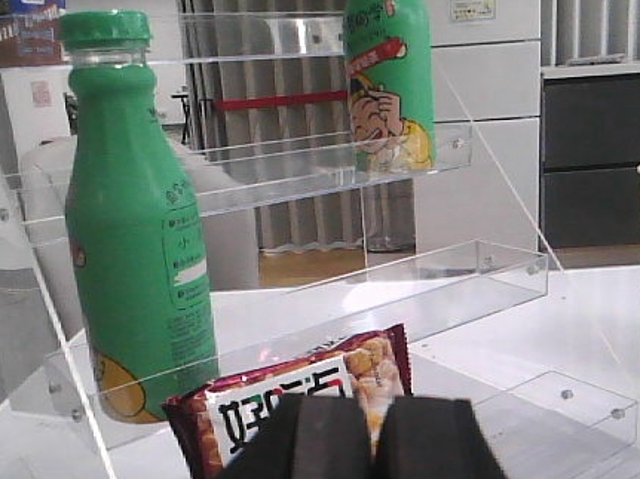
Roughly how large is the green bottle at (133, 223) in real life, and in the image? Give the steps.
Real size ≈ 19.0 cm
Edges: (98, 12), (163, 401)
Size in the image = √((163 − 98)² + (401 − 12)²) = 394 px
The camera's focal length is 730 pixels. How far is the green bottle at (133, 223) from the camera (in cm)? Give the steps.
Distance = focal length × real size / size in the image = 730 × 19.0 / 394 = 35.2 cm
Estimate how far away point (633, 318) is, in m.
0.766
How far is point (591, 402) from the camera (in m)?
0.588
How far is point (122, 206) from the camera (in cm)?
35.1
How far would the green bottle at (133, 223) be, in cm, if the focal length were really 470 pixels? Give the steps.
Distance = focal length × real size / size in the image = 470 × 19.0 / 394 = 22.7 cm
